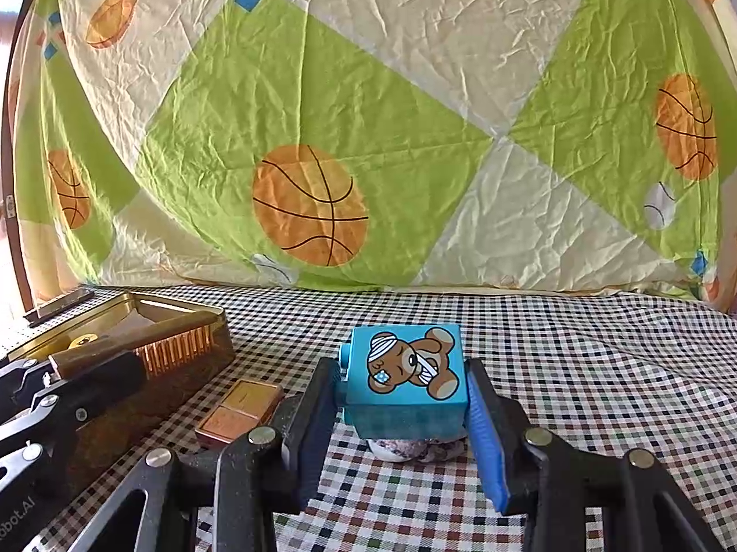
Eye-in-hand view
- How wide is the blue bear block located at <404, 388> where the fingers would close on it (cm)? Answer in a sentence.
- Edge to edge, the blue bear block located at <404, 388> spans 3.8 centimetres.
- What depth would a depth sensor at the camera report for the blue bear block located at <404, 388> (cm)? Answer in a sentence.
- The scene depth at the blue bear block located at <404, 388> is 10.7 centimetres.
